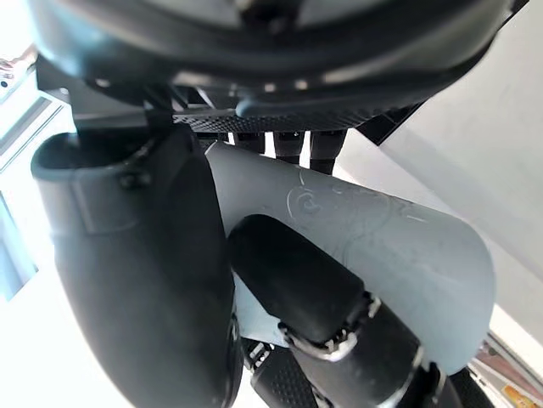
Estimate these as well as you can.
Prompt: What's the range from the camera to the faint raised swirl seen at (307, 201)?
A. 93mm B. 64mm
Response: A.

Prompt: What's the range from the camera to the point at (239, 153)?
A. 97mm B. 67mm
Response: A.

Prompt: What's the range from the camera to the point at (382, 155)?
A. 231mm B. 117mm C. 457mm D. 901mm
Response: A.

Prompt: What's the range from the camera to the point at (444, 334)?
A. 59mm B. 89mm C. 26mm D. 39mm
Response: B.

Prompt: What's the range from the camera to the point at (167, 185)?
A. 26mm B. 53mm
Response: B.

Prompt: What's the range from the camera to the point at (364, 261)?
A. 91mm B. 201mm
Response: A.

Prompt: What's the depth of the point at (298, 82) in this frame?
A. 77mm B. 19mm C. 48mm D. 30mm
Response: C.

